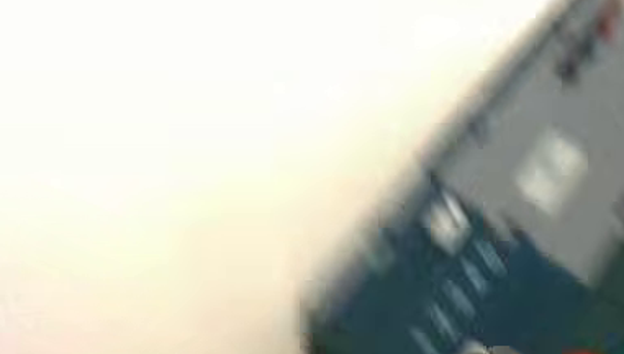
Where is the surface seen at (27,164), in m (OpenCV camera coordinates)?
(-0.174, -0.006, 0.483)

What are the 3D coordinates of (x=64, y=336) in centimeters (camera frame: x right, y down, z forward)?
(-13.7, 9.2, 42.4)

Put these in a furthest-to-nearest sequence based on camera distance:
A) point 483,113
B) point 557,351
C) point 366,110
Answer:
point 366,110
point 483,113
point 557,351

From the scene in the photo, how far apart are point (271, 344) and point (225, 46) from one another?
0.741ft

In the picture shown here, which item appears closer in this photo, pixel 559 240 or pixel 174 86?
pixel 559 240

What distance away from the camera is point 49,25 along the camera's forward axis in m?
0.542

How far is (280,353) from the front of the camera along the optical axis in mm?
419

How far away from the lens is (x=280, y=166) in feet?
1.592

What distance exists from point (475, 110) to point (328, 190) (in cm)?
11.7

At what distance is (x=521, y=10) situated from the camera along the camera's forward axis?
1.859 ft

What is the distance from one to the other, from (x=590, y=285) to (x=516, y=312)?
4.5cm

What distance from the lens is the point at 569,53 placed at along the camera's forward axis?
432 millimetres

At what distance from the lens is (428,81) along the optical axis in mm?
527

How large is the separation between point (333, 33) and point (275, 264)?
0.192 meters

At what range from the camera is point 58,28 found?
540mm

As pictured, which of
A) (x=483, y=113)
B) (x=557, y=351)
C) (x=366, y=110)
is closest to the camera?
(x=557, y=351)

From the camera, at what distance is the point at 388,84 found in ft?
1.716

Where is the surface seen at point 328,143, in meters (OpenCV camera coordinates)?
(0.013, -0.022, 0.496)

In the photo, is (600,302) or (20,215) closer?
(600,302)

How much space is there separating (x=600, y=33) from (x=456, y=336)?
23.1cm

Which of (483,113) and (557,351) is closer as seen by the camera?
(557,351)

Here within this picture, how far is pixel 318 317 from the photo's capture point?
0.344m

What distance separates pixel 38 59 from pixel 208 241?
0.589 ft
